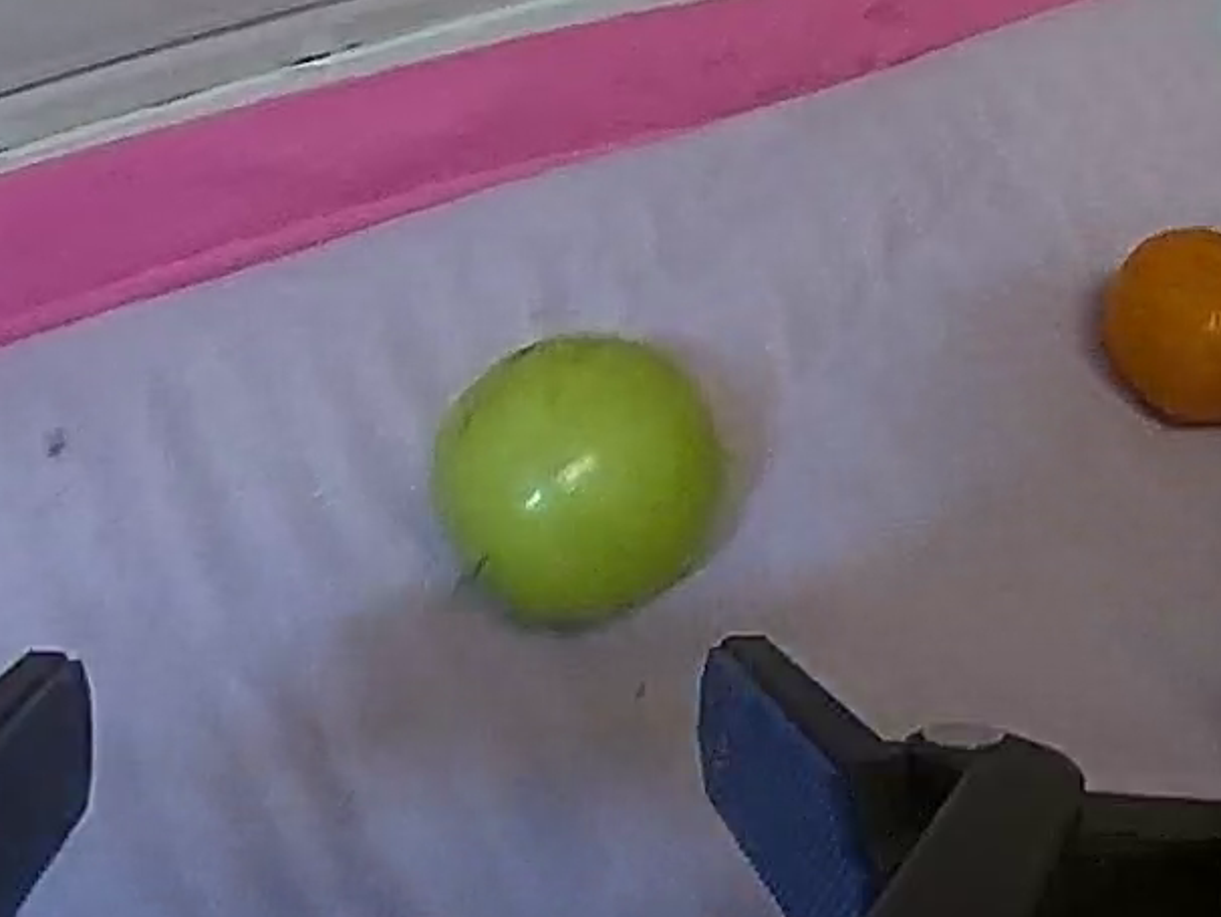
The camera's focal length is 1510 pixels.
Any idea how wide the round green apple at (575, 478) is, in millimeters? No need to be exact.
=> Approx. 48 mm
how far away is the round green apple at (575, 478) from the camera in this shot
(in millimeters) No need to be exact.
=> Approx. 232 mm
